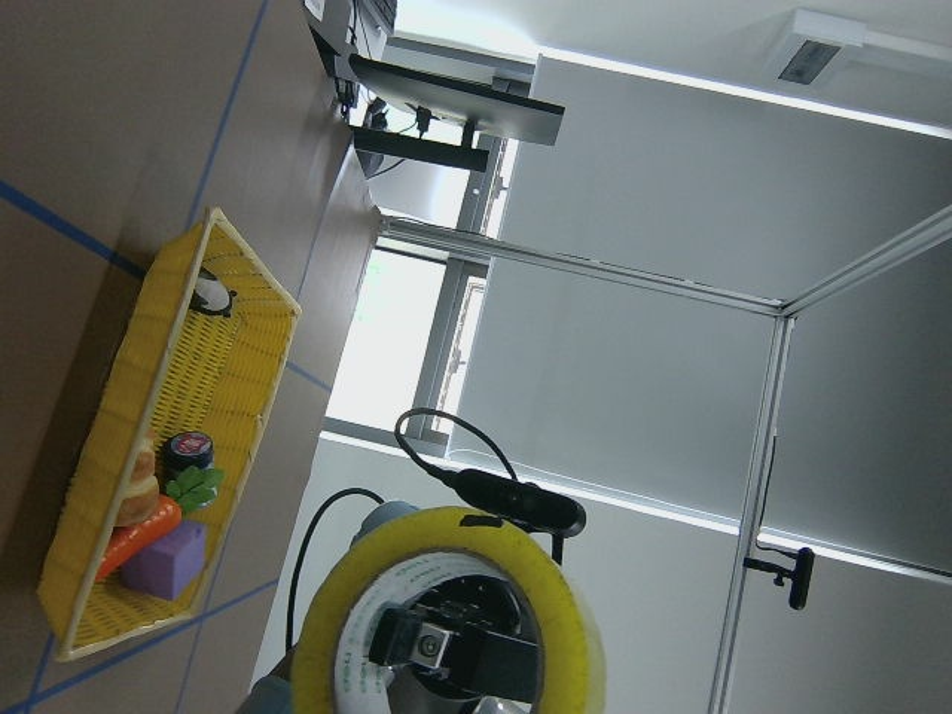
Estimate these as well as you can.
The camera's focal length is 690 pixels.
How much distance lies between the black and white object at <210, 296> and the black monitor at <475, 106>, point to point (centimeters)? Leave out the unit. 55.7
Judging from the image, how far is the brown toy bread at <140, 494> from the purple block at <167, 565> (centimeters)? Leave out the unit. 12.7
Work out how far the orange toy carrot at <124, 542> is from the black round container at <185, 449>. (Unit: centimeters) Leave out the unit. 12.3
